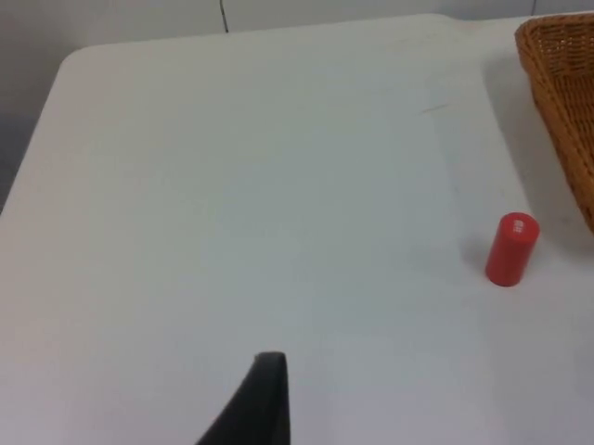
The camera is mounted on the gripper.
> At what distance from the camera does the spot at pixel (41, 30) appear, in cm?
I'd estimate 73.1 cm.
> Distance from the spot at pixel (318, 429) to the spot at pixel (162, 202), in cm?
approx 27.0 cm
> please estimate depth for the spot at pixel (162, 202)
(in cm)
Close to 55.2 cm.
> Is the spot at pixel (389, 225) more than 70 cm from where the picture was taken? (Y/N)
N
